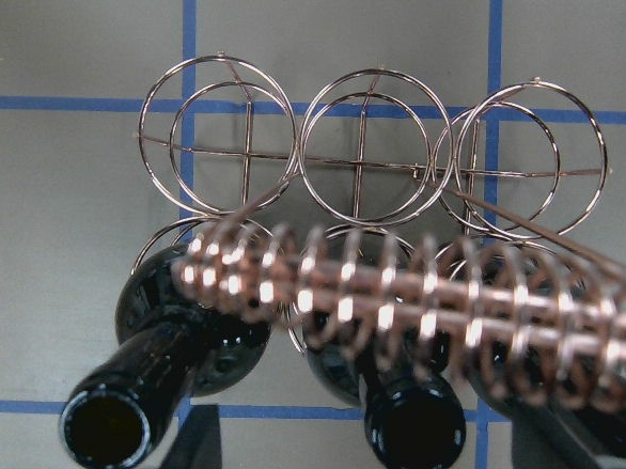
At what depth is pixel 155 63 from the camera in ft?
1.254

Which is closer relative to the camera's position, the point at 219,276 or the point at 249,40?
the point at 219,276

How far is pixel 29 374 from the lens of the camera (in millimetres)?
399

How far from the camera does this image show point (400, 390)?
0.150 m

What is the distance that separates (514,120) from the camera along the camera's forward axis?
1.245 feet

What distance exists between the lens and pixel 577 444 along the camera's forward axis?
0.380 feet

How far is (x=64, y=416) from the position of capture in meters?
0.140

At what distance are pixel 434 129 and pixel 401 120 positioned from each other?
0.027 meters

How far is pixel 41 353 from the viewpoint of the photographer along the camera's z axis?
0.398m

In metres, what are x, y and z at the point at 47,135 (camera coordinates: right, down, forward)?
(-0.205, -0.077, 0.387)

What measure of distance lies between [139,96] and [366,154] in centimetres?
18.2

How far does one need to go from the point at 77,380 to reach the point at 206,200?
0.177 meters

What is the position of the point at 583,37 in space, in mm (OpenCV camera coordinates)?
(211, -153, 374)

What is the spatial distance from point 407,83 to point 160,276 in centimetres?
25.2

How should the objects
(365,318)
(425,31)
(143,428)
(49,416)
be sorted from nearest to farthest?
(365,318) → (143,428) → (425,31) → (49,416)

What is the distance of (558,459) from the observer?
0.379ft

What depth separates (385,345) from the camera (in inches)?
7.23

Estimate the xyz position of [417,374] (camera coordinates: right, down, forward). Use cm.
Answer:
(3.3, 4.5, 15.7)

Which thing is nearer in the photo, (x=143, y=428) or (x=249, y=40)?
(x=143, y=428)

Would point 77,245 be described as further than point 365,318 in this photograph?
Yes

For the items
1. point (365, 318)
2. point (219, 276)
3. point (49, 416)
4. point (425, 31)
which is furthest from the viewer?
point (49, 416)

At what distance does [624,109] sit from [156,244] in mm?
382

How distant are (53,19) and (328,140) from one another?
0.230 meters
